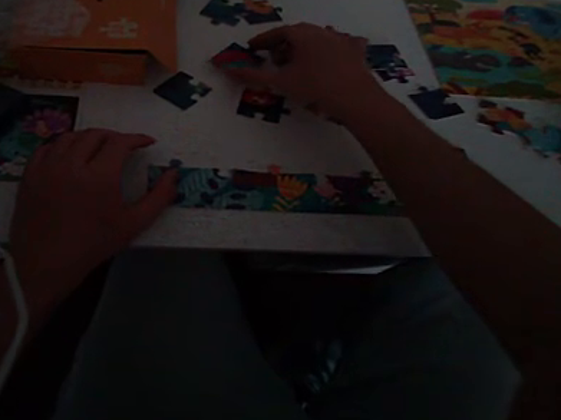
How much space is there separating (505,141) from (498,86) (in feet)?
0.306

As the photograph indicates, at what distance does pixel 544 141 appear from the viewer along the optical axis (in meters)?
0.525

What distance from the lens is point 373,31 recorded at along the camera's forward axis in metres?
0.511

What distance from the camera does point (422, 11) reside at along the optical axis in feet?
1.818

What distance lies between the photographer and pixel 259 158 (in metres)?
0.409

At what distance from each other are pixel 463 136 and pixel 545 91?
151 mm

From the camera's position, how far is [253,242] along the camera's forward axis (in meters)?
0.385

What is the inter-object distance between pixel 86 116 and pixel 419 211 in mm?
291

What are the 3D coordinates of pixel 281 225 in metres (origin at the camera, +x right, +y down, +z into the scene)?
(-0.001, 0.016, 0.395)

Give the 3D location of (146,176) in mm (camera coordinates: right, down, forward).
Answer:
(-112, -34, 364)

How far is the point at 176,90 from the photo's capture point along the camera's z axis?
0.400m

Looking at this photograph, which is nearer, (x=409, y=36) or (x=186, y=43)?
(x=186, y=43)

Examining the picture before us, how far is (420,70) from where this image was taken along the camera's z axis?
0.512 metres

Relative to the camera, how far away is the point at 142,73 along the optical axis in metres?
0.379

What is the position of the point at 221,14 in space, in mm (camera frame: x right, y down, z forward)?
(-60, -288, 455)

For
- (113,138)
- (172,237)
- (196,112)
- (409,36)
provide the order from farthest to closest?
1. (409,36)
2. (196,112)
3. (172,237)
4. (113,138)

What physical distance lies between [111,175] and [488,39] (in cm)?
51.9

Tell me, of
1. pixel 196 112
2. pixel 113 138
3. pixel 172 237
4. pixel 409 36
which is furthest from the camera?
pixel 409 36

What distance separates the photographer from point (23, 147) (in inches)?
13.22

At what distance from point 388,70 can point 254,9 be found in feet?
0.583

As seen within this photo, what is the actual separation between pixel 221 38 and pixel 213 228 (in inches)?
10.52

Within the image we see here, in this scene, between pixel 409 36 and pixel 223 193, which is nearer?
pixel 223 193
